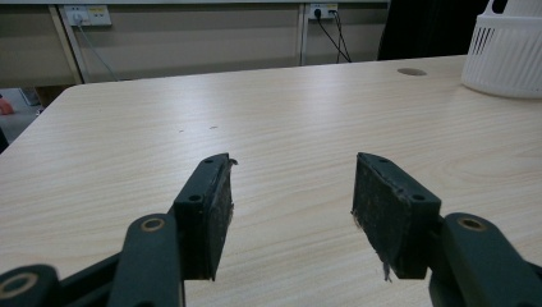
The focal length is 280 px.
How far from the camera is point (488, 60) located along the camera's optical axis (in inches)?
14.49

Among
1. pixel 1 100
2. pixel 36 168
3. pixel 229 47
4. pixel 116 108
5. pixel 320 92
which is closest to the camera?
pixel 36 168

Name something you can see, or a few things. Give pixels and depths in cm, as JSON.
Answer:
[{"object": "basket", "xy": [505, 56], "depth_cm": 35.1}]

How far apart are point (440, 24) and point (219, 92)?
4.342 ft

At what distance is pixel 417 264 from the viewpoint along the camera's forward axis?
0.075 meters

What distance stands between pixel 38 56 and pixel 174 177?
4.934ft

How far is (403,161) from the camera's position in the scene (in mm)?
246

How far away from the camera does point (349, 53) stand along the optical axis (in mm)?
1767

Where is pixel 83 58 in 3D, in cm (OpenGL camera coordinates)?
(-89.9, 45.8, -132.0)

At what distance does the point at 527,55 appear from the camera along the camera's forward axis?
335mm

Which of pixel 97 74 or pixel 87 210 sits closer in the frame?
pixel 87 210

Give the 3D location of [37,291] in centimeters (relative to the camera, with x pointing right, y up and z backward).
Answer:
(-4.1, -2.4, -4.9)

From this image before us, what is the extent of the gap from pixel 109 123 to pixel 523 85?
50.4 cm

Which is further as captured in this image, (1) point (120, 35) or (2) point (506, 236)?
(1) point (120, 35)

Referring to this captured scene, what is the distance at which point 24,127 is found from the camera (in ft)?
5.425

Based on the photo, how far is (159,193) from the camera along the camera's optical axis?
203 millimetres

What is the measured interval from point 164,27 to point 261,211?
1.447 m

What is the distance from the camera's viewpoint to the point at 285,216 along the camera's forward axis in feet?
0.608
